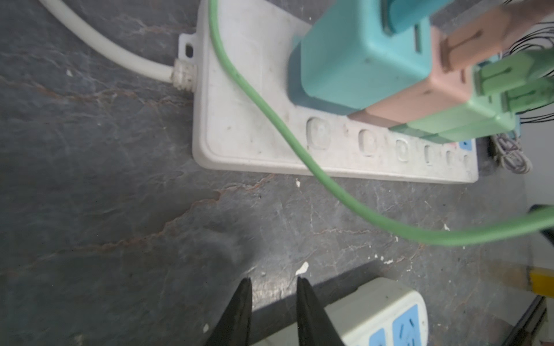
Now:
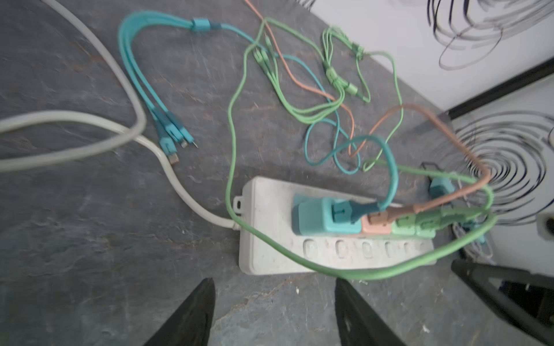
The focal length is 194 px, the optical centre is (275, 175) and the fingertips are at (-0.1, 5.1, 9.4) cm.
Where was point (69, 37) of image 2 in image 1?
out of view
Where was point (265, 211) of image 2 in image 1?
[234, 47]
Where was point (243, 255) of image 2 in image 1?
[197, 126]
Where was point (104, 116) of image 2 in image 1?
out of view
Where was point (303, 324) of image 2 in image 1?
[306, 225]
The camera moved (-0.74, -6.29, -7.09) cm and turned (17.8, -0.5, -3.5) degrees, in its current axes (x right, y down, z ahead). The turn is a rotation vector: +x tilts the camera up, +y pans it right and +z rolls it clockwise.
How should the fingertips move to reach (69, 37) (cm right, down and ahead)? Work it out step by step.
Same point in image 1: out of view, so can't triangulate
Depth by eye ≈ 16.3 cm
Right of the camera ≈ -17.4 cm
Down from the camera ≈ -11.0 cm
Offset = (right, down, depth) - fingertips = (-17.4, -11.0, 16.3) - (-0.1, 5.1, 9.4) = (-17.3, -16.1, 6.9) cm
Would closing now pinch that exact spot? no
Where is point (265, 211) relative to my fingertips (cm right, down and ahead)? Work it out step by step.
Same point in image 1: (234, 47)
Lens distortion: small
Without the rotation = (234, 47) rotated by (-17.8, 0.5, 3.5) degrees = (246, 119)
Shift in y = 119 - 211 = -92 px
Pixels from centre = 119 - 175 = -56 px
Depth = (focal length * move down - pixels from centre * move ahead) / shift = (194 * (-6.29) - (-56) * (-7.09)) / (-92) = (-1220.26 - 397.04) / (-92) = -1617.3 / (-92) = 17.6 cm
Right of the camera ≈ -0.9 cm
Down from the camera ≈ 3.1 cm
Offset = (right, down, depth) - fingertips = (-0.9, 3.1, 17.6) - (-0.1, 5.1, 9.4) = (-0.8, -2.0, 8.2) cm
Would closing now pinch that exact spot? no
